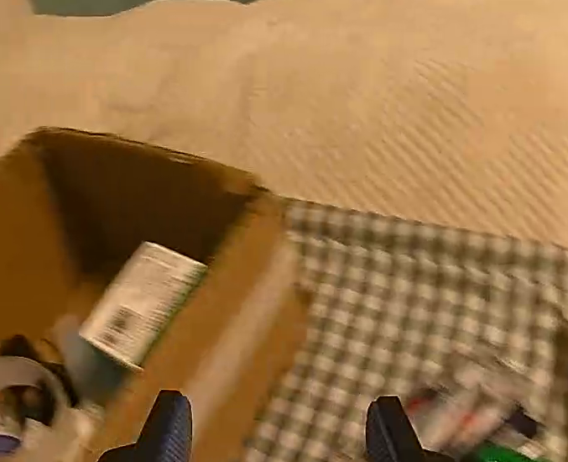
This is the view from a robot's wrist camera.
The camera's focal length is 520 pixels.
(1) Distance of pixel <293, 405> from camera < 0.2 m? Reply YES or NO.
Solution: NO
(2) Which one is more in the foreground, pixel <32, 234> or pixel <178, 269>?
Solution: Pixel <178, 269>
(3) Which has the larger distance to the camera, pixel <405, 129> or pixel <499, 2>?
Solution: Pixel <499, 2>
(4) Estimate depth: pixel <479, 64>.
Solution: 0.424 m
